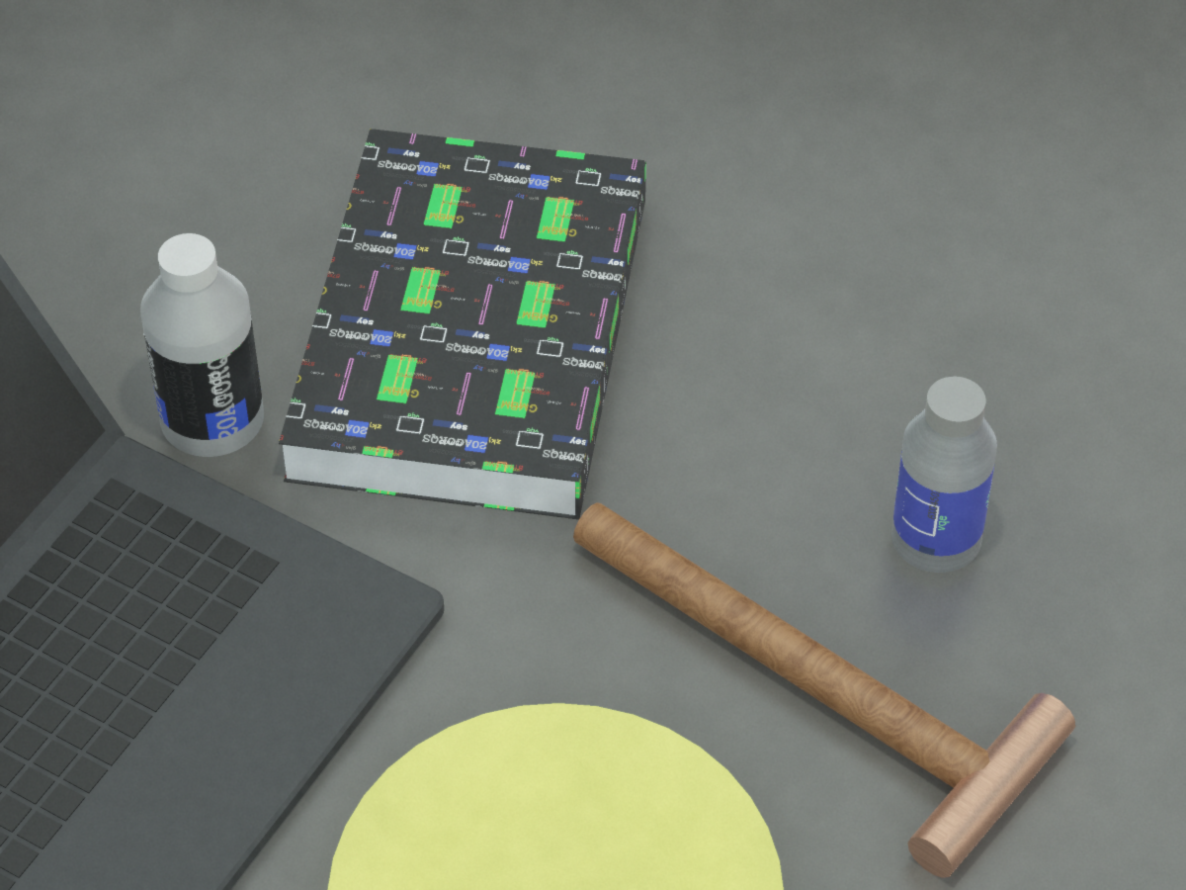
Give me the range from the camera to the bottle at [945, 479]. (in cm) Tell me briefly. The depth of the bottle at [945, 479] is 156 centimeters.
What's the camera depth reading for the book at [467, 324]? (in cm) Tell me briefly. The depth at the book at [467, 324] is 169 centimeters.
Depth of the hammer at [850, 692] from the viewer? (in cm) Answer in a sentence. The z-distance from the camera to the hammer at [850, 692] is 155 centimeters.
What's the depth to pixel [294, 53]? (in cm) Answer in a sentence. From the viewpoint of this photo, pixel [294, 53] is 187 centimeters away.
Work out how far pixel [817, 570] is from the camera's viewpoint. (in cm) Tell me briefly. The camera is separated from pixel [817, 570] by 163 centimeters.
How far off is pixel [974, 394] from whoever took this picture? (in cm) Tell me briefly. The depth of pixel [974, 394] is 155 centimeters.
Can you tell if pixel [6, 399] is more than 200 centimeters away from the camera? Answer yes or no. No
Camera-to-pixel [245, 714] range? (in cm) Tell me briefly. Pixel [245, 714] has a depth from the camera of 155 centimeters.
